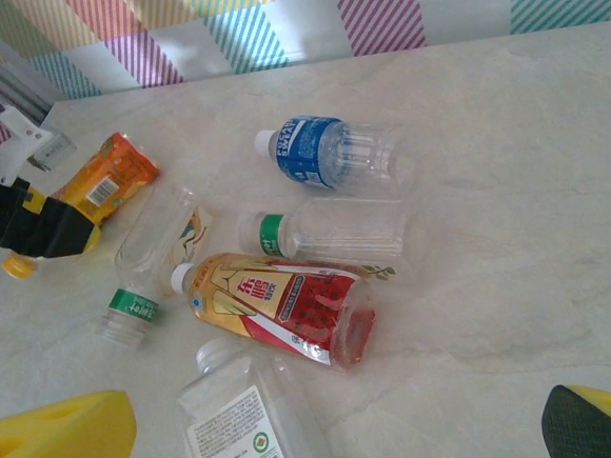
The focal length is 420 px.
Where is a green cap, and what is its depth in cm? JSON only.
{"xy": [134, 305], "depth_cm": 37.4}
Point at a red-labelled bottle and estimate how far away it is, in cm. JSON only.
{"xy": [279, 305], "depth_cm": 29.2}
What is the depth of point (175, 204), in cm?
41.5
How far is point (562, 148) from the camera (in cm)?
34.3
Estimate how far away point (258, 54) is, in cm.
52.9
